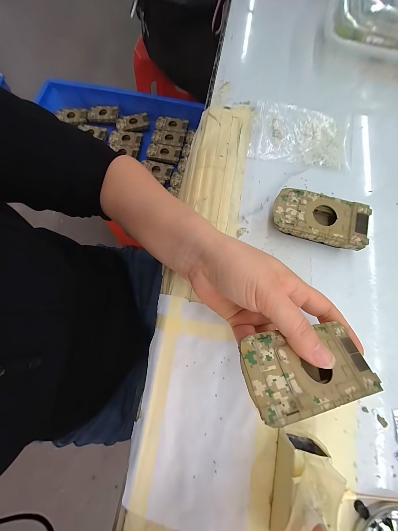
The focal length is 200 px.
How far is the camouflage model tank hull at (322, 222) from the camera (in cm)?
22.5
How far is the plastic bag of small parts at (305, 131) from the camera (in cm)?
25.9
